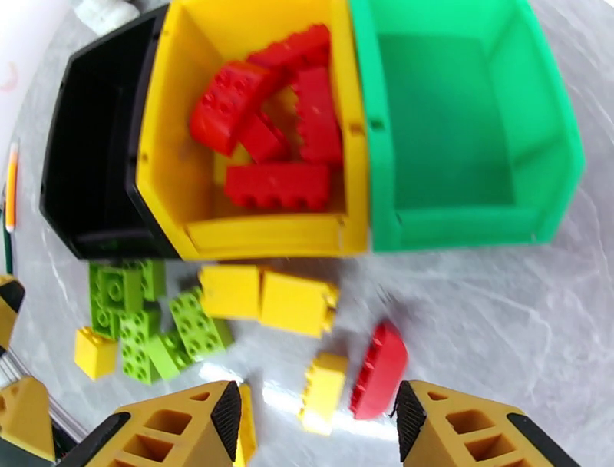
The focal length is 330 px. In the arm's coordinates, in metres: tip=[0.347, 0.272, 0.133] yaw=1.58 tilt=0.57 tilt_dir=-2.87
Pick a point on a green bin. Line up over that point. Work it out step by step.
Green bin: at (460, 123)
Where the gripper would land: (349, 321)
Gap right in the image ≈ 0.083 m
Gap up in the image ≈ 0.135 m
Image right, in the arm's axes = (cos(yaw), sin(yaw)) = (cos(1.58), sin(1.58)) = (-0.009, 1.000)
Image up, in the arm's axes = (-sin(yaw), cos(yaw)) = (-1.000, -0.009)
Move = gap right × image right + gap up × image up = 0.083 × (-0.009, 1.000) + 0.135 × (-1.000, -0.009) = (-0.136, 0.082) m
Goal = tip + move = (0.347, 0.272) + (-0.136, 0.082) = (0.211, 0.354) m
Length of the move = √((-0.136)² + 0.082²) = 0.159 m
Already lined up (within 0.02 m)? 0.159 ≥ 0.02, so no
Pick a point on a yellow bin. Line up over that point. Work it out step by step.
Yellow bin: at (164, 138)
Where the gripper would land: (349, 321)
Gap right in the image ≈ -0.099 m
Gap up in the image ≈ 0.111 m
Image right, in the arm's axes = (cos(yaw), sin(yaw)) = (cos(1.58), sin(1.58)) = (-0.009, 1.000)
Image up, in the arm's axes = (-sin(yaw), cos(yaw)) = (-1.000, -0.009)
Move = gap right × image right + gap up × image up = -0.099 × (-0.009, 1.000) + 0.111 × (-1.000, -0.009) = (-0.110, -0.100) m
Goal = tip + move = (0.347, 0.272) + (-0.110, -0.100) = (0.237, 0.172) m
Length of the move = √((-0.110)² + (-0.100)²) = 0.149 m
Already lined up (within 0.02 m)? 0.149 ≥ 0.02, so no
